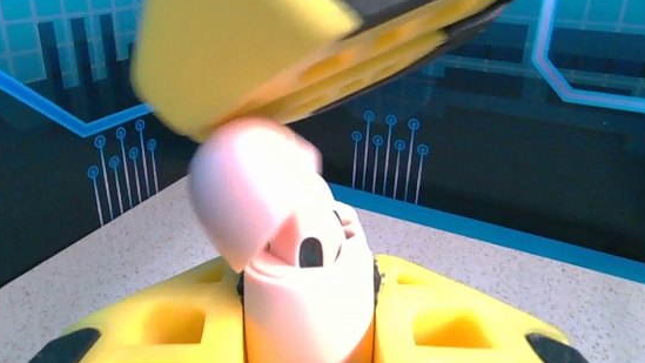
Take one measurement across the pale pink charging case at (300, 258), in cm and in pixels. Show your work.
True size ≈ 2.0 cm
Edges: (242, 278), (365, 237)
Apparent size = √((365 − 242)² + (278 − 237)²) = 130 px
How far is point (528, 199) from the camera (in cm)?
65.8
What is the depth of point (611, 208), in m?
0.61
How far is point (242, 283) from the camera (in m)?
0.07
